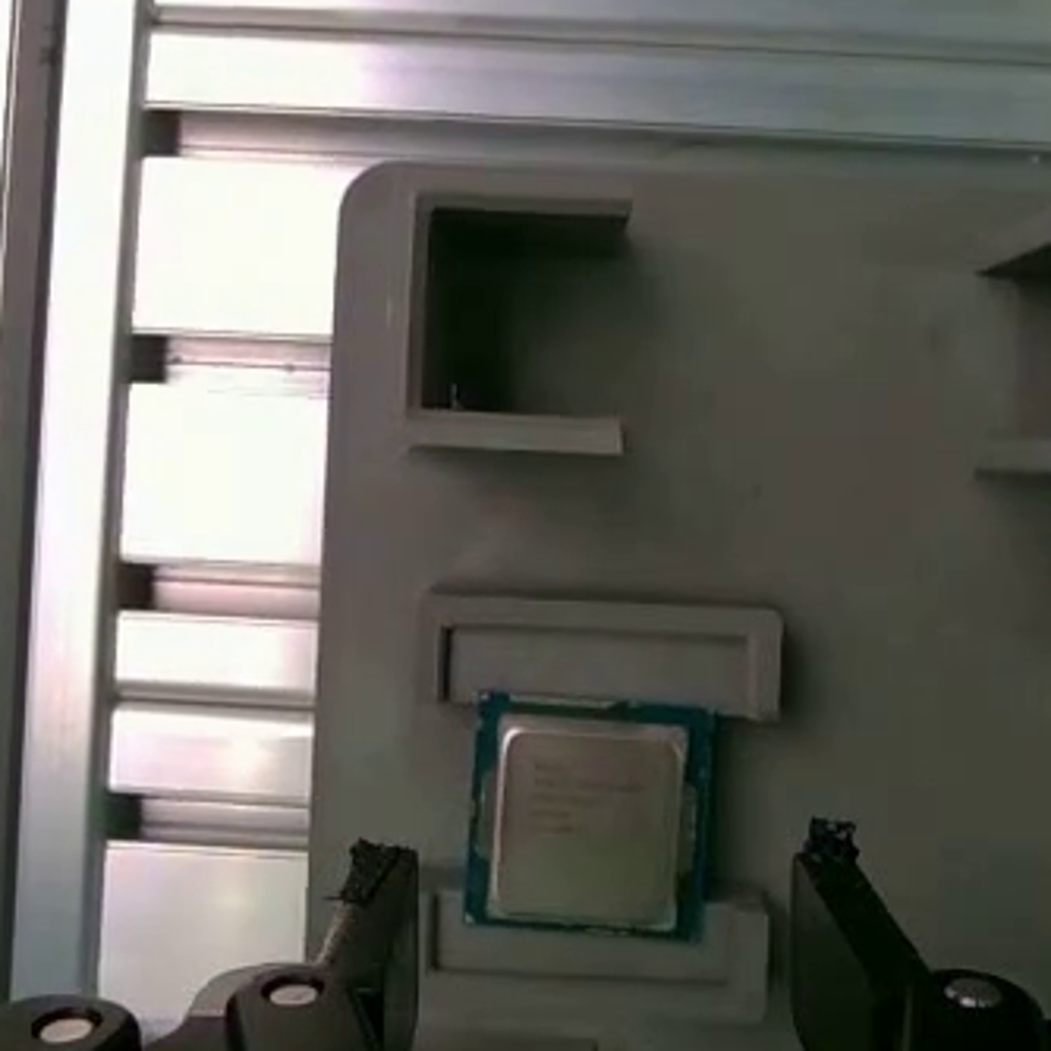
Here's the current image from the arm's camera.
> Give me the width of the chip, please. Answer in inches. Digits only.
1.4
